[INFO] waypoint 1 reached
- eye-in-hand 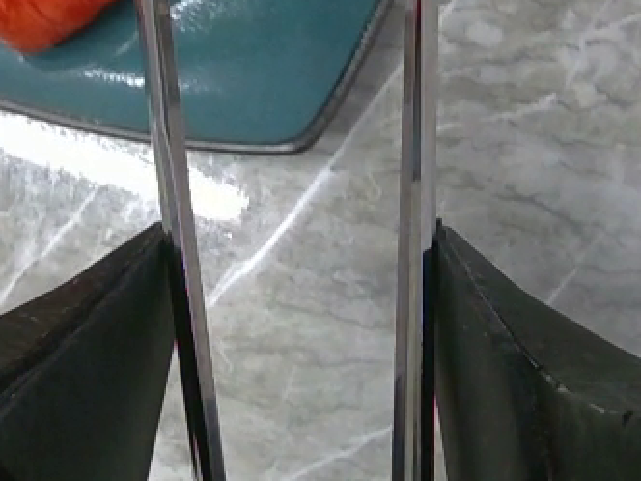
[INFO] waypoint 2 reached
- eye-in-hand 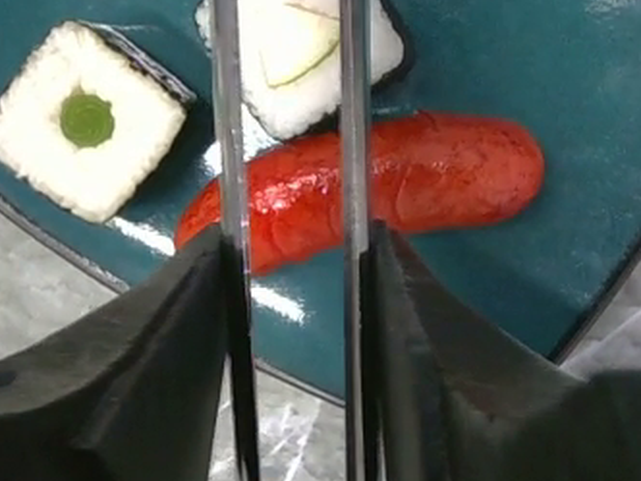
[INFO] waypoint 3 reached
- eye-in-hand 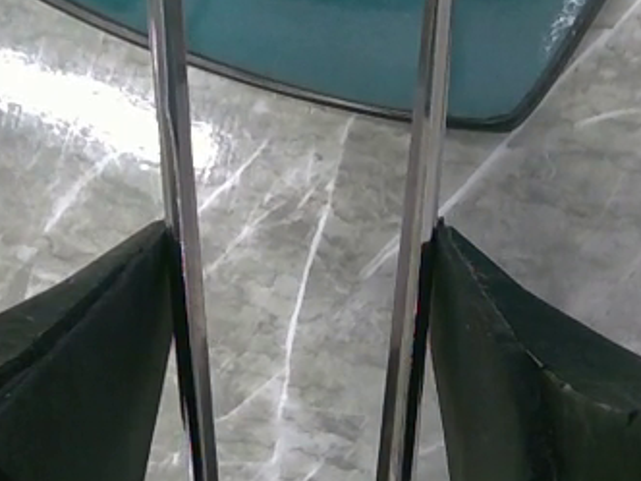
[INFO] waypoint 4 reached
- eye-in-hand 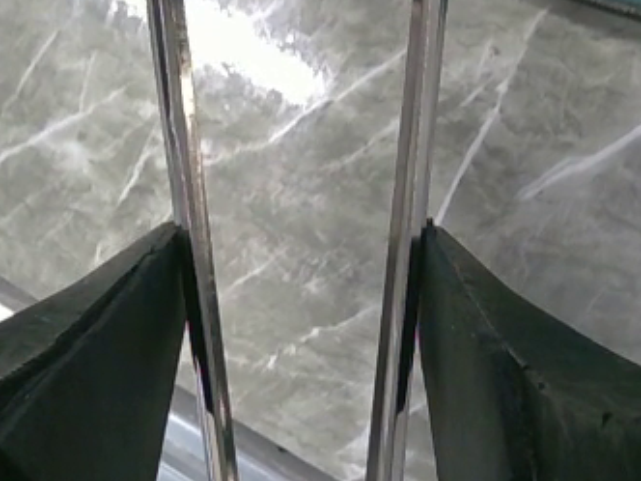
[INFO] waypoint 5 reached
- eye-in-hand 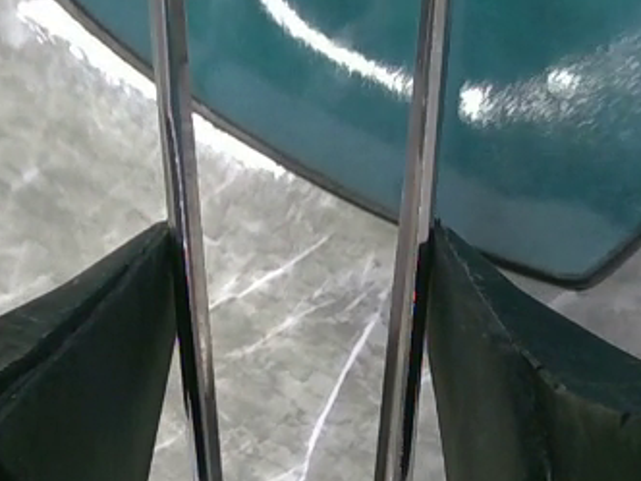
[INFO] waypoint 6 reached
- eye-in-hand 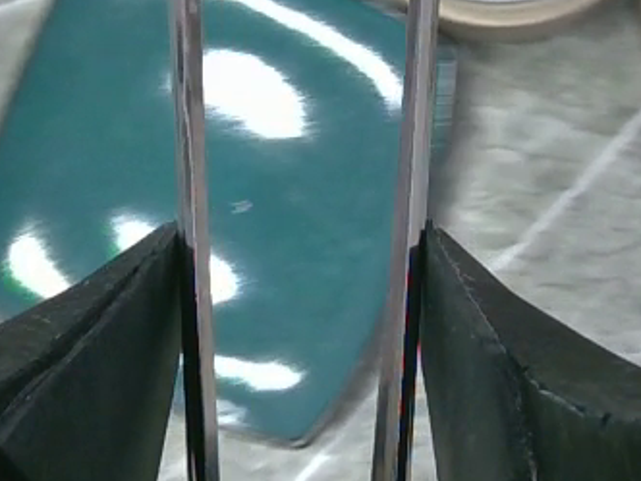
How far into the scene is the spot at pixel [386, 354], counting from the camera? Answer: 7.1 inches
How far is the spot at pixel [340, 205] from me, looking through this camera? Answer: 12.0 inches
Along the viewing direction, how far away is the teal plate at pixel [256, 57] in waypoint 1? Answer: 7.8 inches
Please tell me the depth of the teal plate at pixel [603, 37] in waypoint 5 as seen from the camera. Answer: 6.9 inches
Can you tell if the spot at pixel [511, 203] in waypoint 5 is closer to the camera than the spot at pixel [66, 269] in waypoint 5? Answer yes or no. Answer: yes
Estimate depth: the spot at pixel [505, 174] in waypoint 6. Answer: 12.0 inches
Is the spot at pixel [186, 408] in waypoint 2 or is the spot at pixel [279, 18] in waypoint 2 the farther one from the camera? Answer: the spot at pixel [279, 18] in waypoint 2
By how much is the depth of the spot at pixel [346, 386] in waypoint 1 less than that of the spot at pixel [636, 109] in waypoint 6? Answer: 2.1 inches
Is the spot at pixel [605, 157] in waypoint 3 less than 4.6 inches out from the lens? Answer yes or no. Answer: no
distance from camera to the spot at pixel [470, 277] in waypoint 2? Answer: 7.8 inches
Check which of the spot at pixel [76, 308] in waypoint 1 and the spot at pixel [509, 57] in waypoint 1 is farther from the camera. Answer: the spot at pixel [509, 57] in waypoint 1
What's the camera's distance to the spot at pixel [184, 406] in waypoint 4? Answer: 9.4 inches
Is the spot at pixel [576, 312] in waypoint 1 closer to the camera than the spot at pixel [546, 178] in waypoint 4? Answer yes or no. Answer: no
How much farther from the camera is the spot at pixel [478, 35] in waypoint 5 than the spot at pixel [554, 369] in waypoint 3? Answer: 3.9 inches
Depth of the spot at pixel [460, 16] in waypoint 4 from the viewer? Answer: 7.3 inches
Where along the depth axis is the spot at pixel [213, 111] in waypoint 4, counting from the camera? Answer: 8.1 inches
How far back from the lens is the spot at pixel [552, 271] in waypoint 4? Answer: 8.0 inches
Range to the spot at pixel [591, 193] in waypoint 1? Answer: 8.5 inches
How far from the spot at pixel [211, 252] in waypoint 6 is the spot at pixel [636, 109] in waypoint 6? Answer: 7.1 inches
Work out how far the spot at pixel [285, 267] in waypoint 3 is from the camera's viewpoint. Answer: 9.1 inches
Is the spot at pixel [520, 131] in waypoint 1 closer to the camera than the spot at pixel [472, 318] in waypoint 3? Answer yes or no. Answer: no
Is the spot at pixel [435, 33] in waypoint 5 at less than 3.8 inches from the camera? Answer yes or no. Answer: no
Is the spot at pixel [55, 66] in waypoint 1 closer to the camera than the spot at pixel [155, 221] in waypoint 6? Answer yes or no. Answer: yes
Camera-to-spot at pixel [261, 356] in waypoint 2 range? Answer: 8.3 inches
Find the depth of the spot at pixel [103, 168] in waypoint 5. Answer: 8.8 inches
